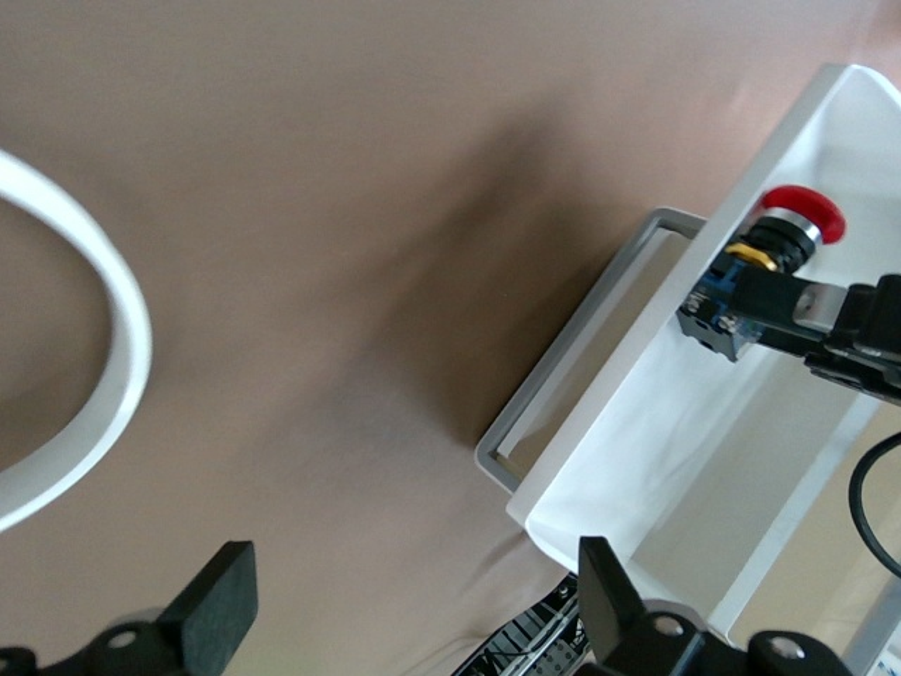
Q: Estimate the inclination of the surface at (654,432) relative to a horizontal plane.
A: about 13°
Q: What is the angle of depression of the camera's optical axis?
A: about 37°
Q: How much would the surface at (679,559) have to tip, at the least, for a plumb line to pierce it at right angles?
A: about 86°
